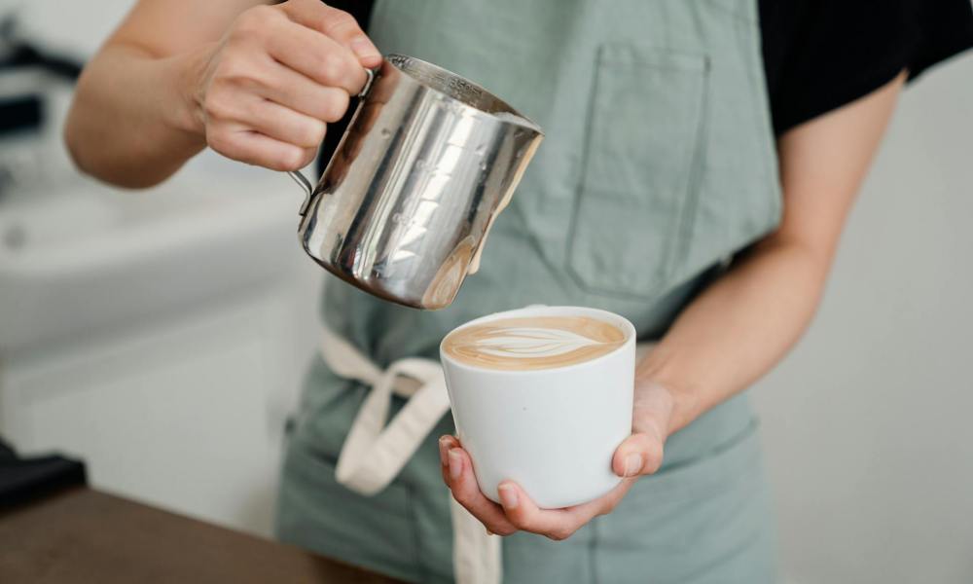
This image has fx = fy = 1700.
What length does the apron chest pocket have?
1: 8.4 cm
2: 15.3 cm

2

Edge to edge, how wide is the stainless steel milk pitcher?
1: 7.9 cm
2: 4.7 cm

1

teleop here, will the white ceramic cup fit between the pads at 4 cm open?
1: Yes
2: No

2

